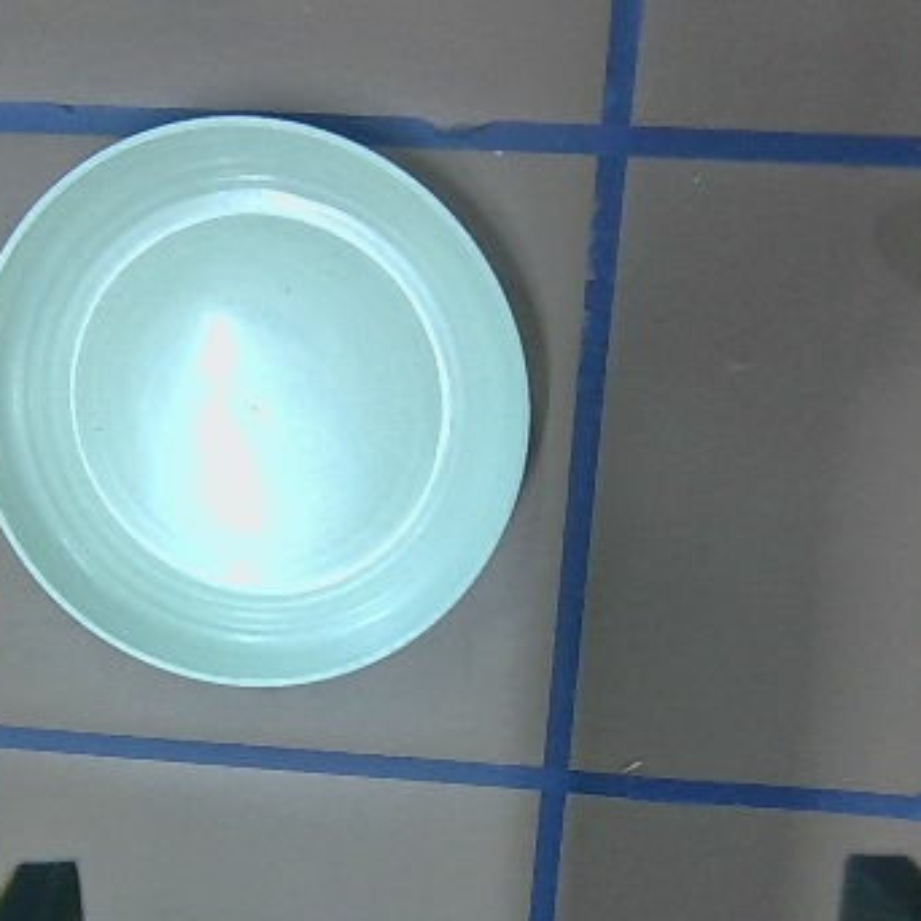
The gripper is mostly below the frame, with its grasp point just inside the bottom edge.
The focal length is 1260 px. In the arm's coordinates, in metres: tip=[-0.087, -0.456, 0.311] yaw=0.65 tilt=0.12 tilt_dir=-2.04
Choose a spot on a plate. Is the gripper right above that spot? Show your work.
Plate: at (249, 372)
Spot straight below the gripper: (512, 476)
Gap right in the image ≈ -0.095 m
Gap up in the image ≈ 0.034 m
Image right, in the arm's axes = (cos(yaw), sin(yaw)) = (cos(0.65), sin(0.65)) = (0.796, 0.605)
Image up, in the arm's axes = (-sin(yaw), cos(yaw)) = (-0.605, 0.796)
Move = gap right * image right + gap up * image up = -0.095 * (0.796, 0.605) + 0.034 * (-0.605, 0.796) = (-0.096, -0.030) m
Target = tip + move = (-0.087, -0.456) + (-0.096, -0.030) = (-0.183, -0.486) m
Length of the move = sqrt((-0.096)^2 + (-0.030)^2) = 0.101 m
Lined up (within 0.02 m)? 0.101 >= 0.02, so no
